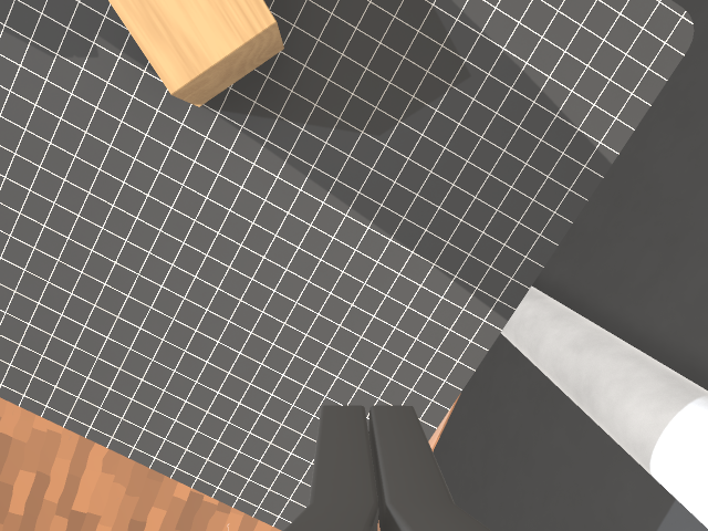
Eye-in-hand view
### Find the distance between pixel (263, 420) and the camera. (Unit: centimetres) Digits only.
27.4

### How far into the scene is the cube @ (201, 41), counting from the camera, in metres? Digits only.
0.187

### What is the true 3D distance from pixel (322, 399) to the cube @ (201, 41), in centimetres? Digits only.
18.5

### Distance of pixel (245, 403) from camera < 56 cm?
yes

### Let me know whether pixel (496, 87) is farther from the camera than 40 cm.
no

